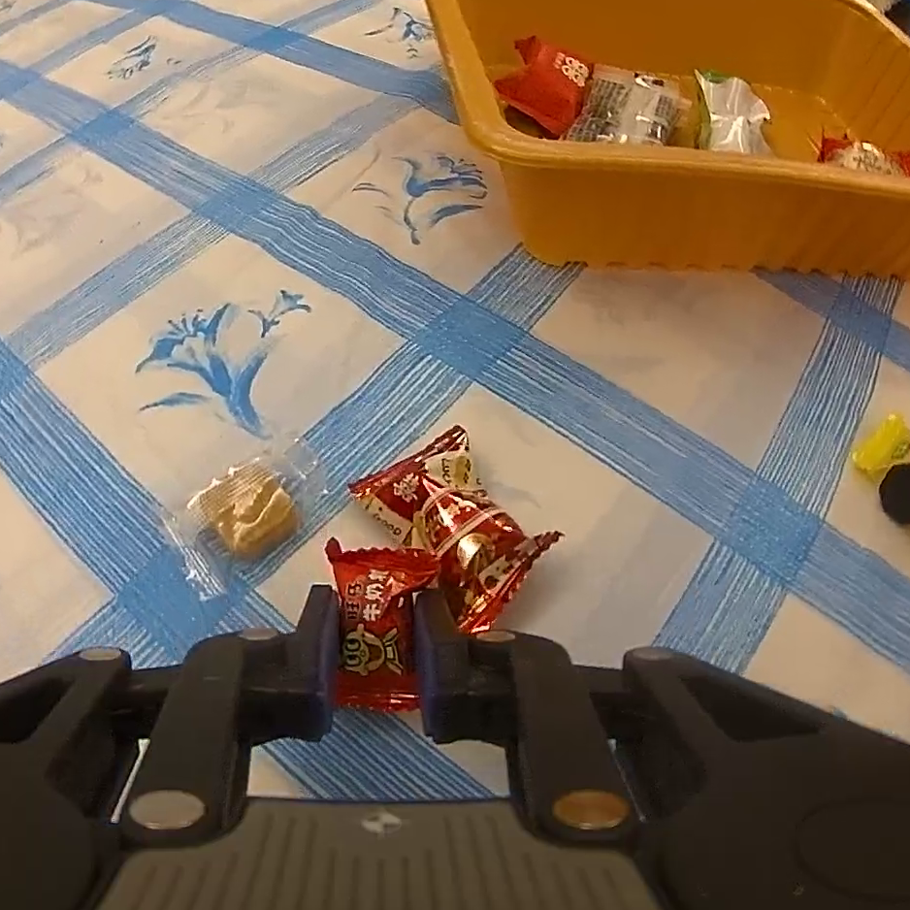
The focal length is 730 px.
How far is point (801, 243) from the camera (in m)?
0.23
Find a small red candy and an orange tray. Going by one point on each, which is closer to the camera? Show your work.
Small red candy: at (374, 581), depth ≈ 15.0 cm
Orange tray: at (832, 69), depth ≈ 32.5 cm
Depths: 15.0 < 32.5
Closer to the camera: small red candy
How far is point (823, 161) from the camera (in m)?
0.26
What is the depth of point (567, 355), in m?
0.23
